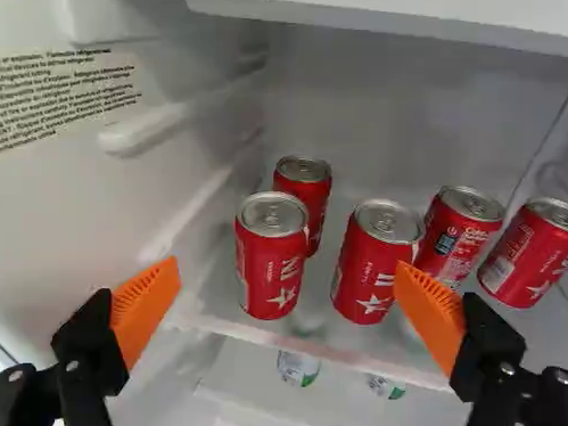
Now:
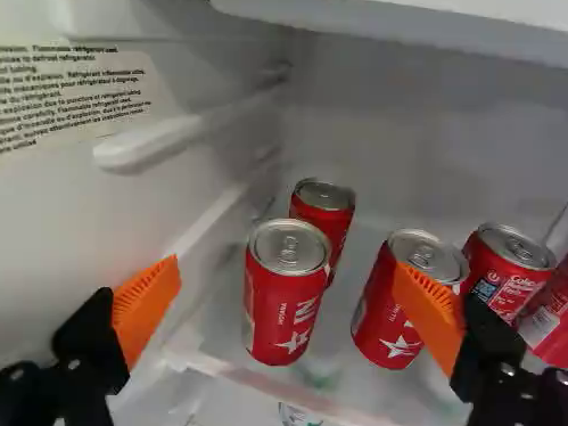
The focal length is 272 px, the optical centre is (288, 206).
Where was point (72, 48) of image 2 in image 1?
[76, 52]
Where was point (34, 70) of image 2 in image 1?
[49, 72]
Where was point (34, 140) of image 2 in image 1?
[54, 130]
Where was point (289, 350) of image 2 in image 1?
[279, 304]
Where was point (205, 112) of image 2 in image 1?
[190, 99]
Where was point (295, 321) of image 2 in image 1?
[282, 278]
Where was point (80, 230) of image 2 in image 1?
[93, 205]
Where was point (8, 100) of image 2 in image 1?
[32, 99]
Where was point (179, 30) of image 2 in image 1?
[161, 27]
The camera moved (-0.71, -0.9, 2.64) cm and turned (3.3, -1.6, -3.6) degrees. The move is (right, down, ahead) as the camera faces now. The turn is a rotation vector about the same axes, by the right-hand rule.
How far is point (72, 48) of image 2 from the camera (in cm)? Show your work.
Same point in image 1: (76, 52)
Lens distortion: small
With the camera's turn undone = (76, 52) rotated by (-3.3, 1.6, 3.6) degrees = (103, 63)
Disparity in x = 103 − 72 = 31 px
Pixels from centre = 103 − 288 = -185 px
Depth = (focal length × move right − pixels from centre × move ahead) / disparity = (272 × (-0.71) − (-185) × 2.64) / 31 = (-193.12 − (-488.4)) / 31 = 295.28 / 31 = 9.5 cm
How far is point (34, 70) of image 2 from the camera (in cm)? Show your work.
Same point in image 1: (49, 72)
Lens distortion: too large to triangulate
Depth ≈ 8.4 cm
